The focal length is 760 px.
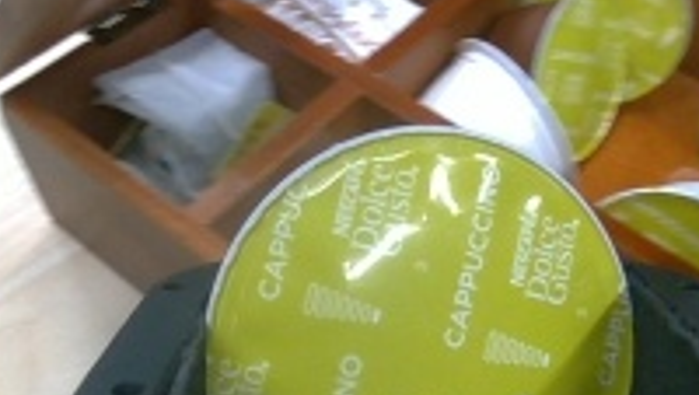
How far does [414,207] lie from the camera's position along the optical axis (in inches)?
3.30

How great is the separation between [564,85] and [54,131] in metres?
0.141

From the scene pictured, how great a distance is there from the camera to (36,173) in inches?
8.34

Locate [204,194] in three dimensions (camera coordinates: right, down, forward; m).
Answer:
(-0.033, 0.000, 0.175)

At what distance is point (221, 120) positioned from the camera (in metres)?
0.201

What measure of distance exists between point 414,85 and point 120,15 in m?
0.083

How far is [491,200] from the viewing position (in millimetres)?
85

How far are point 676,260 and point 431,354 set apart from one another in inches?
4.61

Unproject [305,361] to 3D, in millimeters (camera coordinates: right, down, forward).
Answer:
(-5, 18, 82)

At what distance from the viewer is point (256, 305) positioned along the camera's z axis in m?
0.083

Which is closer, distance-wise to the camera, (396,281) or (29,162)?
(396,281)

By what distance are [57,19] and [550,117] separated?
120mm

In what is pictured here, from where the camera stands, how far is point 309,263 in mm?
83

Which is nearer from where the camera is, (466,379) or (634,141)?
(466,379)

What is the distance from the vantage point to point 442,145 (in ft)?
0.277

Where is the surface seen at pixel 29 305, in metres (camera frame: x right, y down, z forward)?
(-0.092, 0.031, 0.216)

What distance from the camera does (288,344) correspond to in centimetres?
8.2

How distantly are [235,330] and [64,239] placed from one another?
16.5cm

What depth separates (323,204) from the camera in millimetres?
84

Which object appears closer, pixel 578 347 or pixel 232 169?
pixel 578 347

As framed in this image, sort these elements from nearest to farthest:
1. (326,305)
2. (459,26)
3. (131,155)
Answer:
(326,305) < (131,155) < (459,26)

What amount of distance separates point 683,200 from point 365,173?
0.124 meters

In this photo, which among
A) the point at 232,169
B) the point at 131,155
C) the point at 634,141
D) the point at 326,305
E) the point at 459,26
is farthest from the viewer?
the point at 634,141
